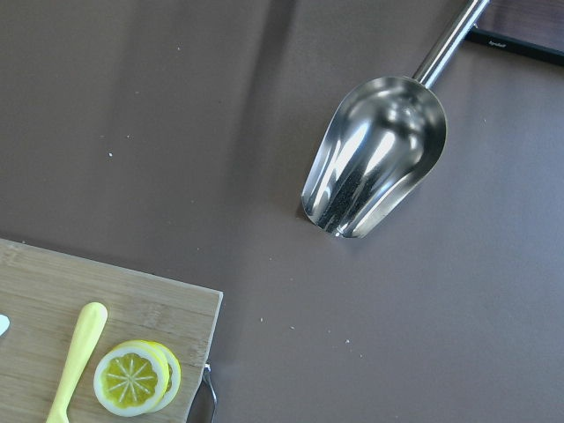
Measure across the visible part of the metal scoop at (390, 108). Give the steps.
Actual span ~ 8.8 cm
Edge pixels: (352, 90), (446, 134)
Span in the image = sqrt((446 - 352)**2 + (134 - 90)**2) = 104 px
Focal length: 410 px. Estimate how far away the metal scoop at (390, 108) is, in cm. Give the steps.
Distance from the camera = focal length * actual span / span in the image = 410 * 8.8 / 104 = 34.7 cm
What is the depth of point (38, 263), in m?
0.353
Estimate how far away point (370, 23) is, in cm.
39.6
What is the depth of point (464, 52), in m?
0.397
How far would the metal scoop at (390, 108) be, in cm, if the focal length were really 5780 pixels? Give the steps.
Distance from the camera = focal length * actual span / span in the image = 5780 * 8.8 / 104 = 489.1 cm
